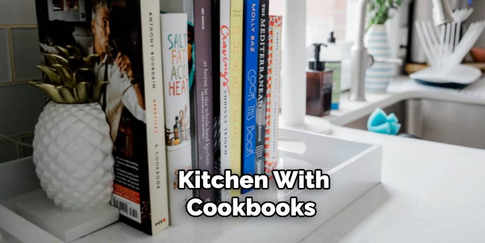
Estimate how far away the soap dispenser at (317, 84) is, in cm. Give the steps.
Opposite edges: (319, 43), (319, 117)
True size ≈ 20.4 cm
Apparent size = 117 − 43 = 74 px
Focal length ≈ 440 px
Distance from the camera = focal length × true size / apparent size = 440 × 20.4 / 74 = 121.3 cm
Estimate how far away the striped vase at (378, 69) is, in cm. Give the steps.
Opposite edges: (379, 24), (380, 93)
True size ≈ 25.6 cm
Apparent size = √((380 − 379)² + (93 − 24)²) = 69 px
Distance from the camera = focal length × true size / apparent size = 440 × 25.6 / 69 = 163.2 cm
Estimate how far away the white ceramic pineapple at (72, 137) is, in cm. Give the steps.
Opposite edges: (79, 82), (81, 210)
True size ≈ 14.4 cm
Apparent size = √((81 − 79)² + (210 − 82)²) = 128 px
Distance from the camera = focal length × true size / apparent size = 440 × 14.4 / 128 = 49.5 cm
